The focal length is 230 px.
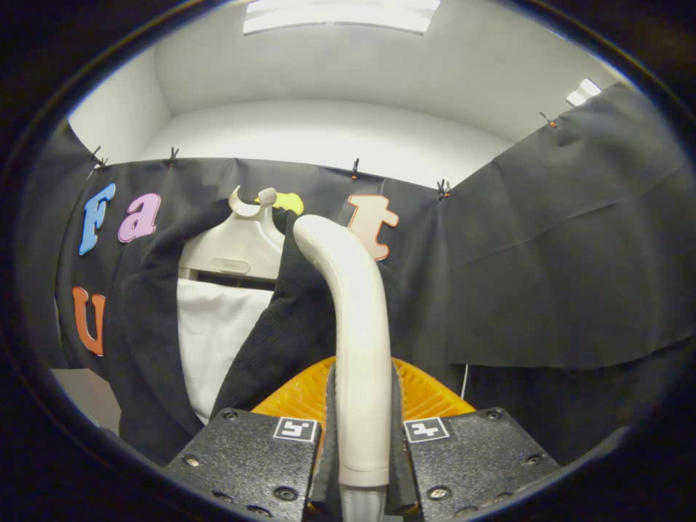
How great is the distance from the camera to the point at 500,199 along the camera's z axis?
22.57 inches

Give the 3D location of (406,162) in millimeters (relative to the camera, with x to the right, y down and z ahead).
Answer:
(262, -527, 974)

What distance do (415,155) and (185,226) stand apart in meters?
1.081

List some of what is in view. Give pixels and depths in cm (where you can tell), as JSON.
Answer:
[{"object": "dark jacket", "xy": [274, 326], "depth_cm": 18.3}, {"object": "cream hanger", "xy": [238, 250]}, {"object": "white board", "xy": [216, 341], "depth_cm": 18.3}, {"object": "garment steamer", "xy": [354, 319]}]

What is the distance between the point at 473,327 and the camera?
0.581 m

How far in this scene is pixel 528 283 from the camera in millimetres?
433

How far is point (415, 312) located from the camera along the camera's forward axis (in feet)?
2.466

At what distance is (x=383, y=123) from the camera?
1.057m

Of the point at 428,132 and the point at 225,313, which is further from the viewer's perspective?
the point at 428,132

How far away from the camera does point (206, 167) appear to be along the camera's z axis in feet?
2.301

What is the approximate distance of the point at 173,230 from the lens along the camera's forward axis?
0.700 feet

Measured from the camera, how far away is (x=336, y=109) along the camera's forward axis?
1047 millimetres

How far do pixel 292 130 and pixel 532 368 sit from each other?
1.380 metres

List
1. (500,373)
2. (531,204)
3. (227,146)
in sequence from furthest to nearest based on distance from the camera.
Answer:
1. (227,146)
2. (500,373)
3. (531,204)

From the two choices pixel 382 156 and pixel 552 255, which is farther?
pixel 382 156

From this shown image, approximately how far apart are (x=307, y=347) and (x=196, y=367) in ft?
0.393

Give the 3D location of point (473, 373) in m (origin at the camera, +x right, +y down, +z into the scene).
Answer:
(0.422, 0.449, 0.629)

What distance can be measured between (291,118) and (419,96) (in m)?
0.791
